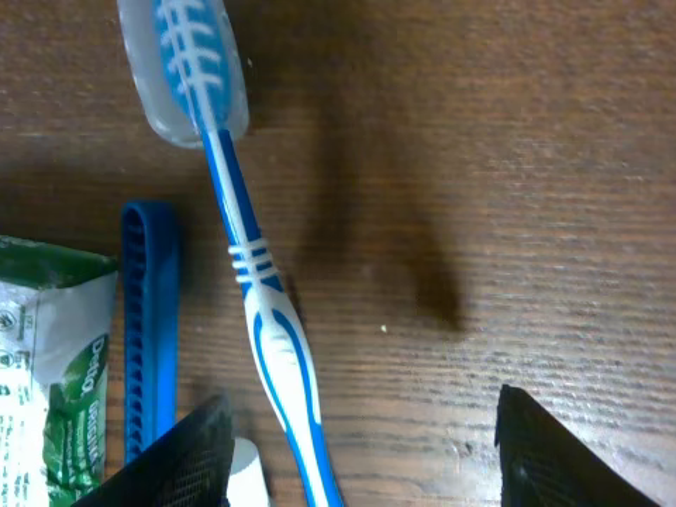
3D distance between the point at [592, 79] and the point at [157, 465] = 0.112 metres
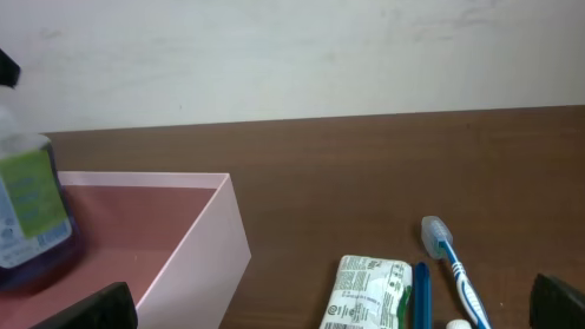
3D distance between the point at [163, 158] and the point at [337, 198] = 0.290 metres
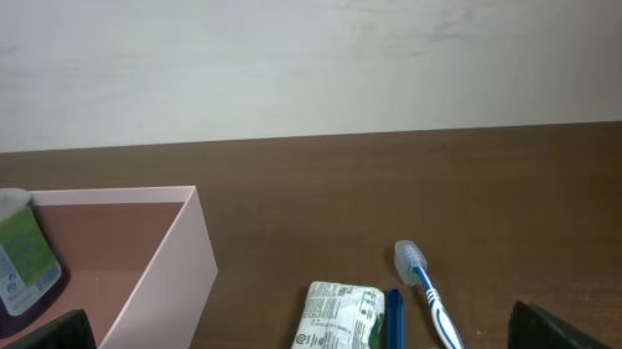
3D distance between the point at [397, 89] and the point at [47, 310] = 0.500 metres
